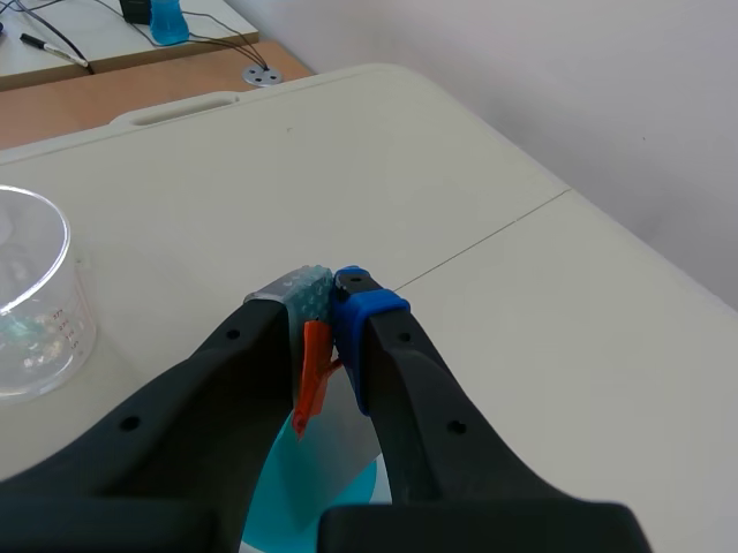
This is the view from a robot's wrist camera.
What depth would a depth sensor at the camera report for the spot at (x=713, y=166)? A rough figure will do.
Roughly 46 cm.

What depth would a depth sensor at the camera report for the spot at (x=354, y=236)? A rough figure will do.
Roughly 36 cm.

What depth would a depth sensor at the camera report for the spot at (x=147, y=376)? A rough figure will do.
Roughly 26 cm.

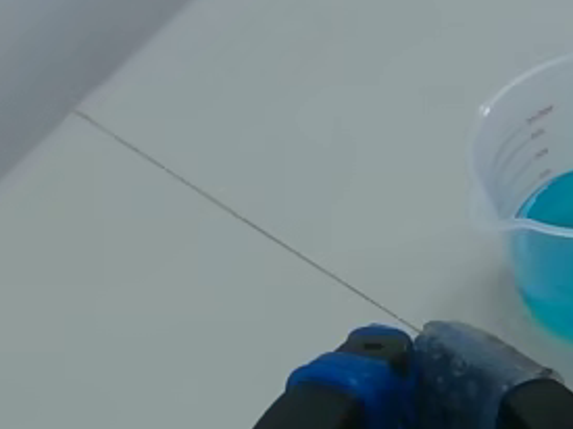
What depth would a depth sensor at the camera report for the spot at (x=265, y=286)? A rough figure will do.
Roughly 41 cm.

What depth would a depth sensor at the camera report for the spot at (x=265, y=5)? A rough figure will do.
Roughly 56 cm.

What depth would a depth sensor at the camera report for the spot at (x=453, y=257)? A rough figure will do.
Roughly 38 cm.

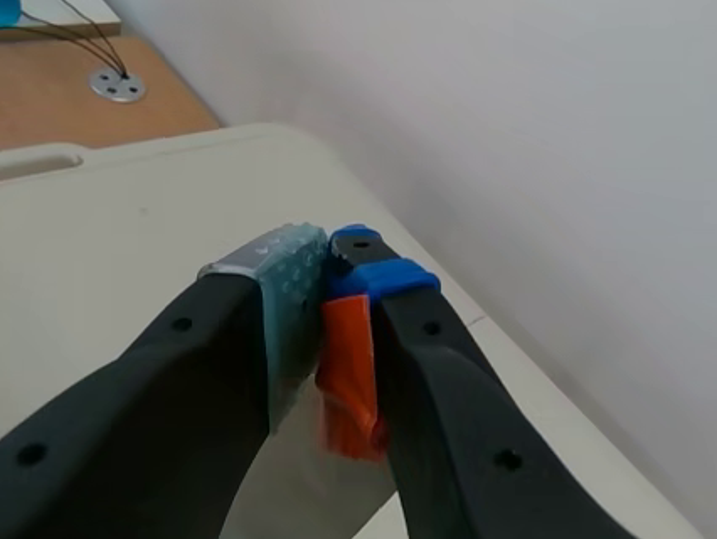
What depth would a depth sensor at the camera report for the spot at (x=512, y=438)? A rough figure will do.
Roughly 7 cm.

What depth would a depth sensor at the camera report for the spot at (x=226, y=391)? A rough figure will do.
Roughly 10 cm.

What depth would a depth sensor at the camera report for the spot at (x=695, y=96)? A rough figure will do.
Roughly 50 cm.

